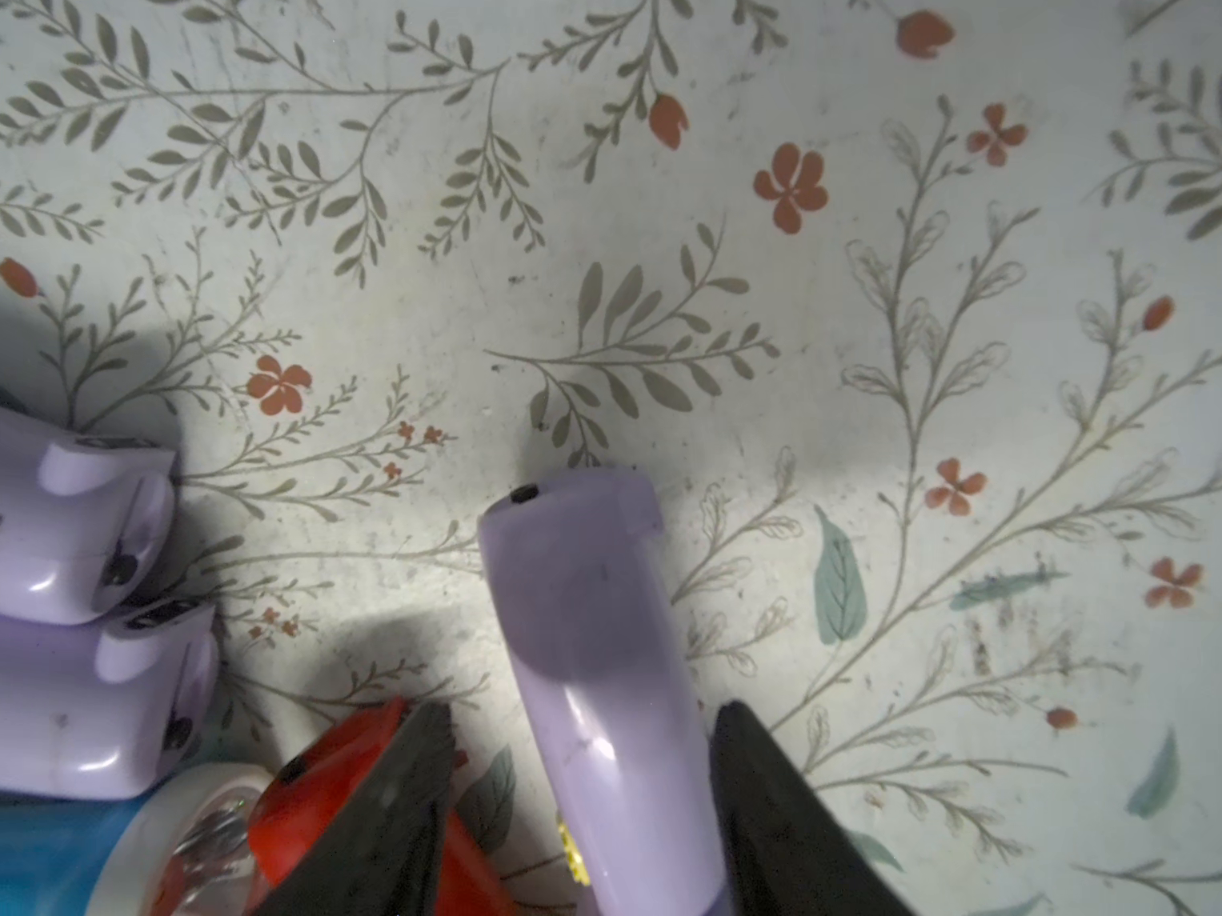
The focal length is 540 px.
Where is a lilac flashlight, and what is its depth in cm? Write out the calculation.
Position in the image: (577, 590)
Endpoints: (528, 717), (691, 684)
Apparent size = √((691 - 528)² + (717 - 684)²) = 166 px
True size ≈ 3.4 cm
Distance = focal length · true size / apparent size = 540 · 3.4 / 166 = 11.1 cm
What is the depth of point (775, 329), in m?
0.128
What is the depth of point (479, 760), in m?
0.147
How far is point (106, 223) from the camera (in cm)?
12.5
